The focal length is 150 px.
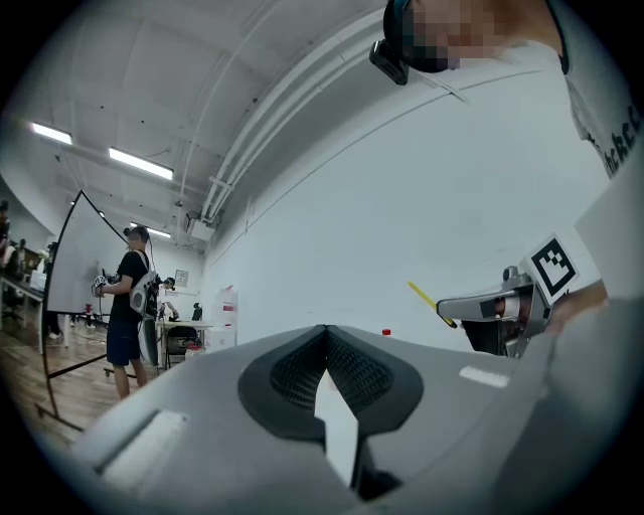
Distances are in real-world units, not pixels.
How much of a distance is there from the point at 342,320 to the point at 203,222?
11.644 feet

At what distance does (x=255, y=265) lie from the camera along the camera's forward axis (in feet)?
4.923

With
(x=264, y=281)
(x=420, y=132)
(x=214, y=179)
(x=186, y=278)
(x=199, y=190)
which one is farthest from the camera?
(x=186, y=278)

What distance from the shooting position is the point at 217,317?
145.6 centimetres

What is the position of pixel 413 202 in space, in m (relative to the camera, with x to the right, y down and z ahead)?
(0.402, -0.235, 0.606)

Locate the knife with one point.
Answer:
[430,303]

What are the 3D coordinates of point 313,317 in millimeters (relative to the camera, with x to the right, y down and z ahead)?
(-57, 358, 829)

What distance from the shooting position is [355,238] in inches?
30.27

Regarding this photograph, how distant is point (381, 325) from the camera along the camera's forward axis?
1.892 feet

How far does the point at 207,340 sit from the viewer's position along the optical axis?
4.445 feet

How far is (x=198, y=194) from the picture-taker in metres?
2.672

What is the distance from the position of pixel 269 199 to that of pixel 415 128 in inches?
63.20

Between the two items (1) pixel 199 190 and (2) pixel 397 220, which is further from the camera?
(1) pixel 199 190

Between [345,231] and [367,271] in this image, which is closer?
[367,271]

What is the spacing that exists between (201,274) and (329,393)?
5.701 meters

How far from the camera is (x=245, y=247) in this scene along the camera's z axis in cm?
182.0

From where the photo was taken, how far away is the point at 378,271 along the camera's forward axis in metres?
0.648

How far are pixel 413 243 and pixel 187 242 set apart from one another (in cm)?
580.2
